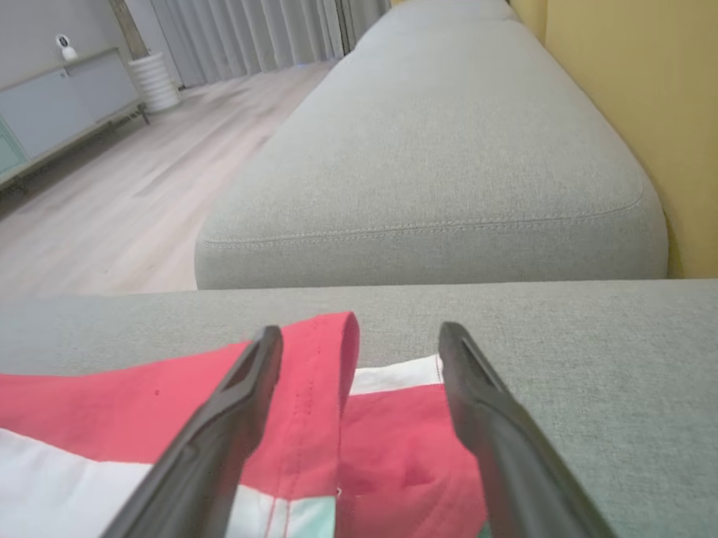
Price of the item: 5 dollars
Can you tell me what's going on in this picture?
Two dark gripper fingers hover over a red, white and pale green piece of fabric on a grey seat, with a wood-look floor, a low cabinet, a white plant pot and curtains in the background.
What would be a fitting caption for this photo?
A gripper reaches toward a red and white garment on a grey sofa.
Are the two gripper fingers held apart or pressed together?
The two fingers are held apart, with a gap between them.
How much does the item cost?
The item costs 5 dollars.
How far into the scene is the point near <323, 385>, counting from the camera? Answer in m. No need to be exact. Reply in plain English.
0.12 meters, roughly.
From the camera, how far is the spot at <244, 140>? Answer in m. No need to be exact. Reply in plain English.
Somewhere near 2.01 meters.
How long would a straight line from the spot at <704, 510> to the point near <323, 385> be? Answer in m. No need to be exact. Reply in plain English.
About 0.15 meters apart.
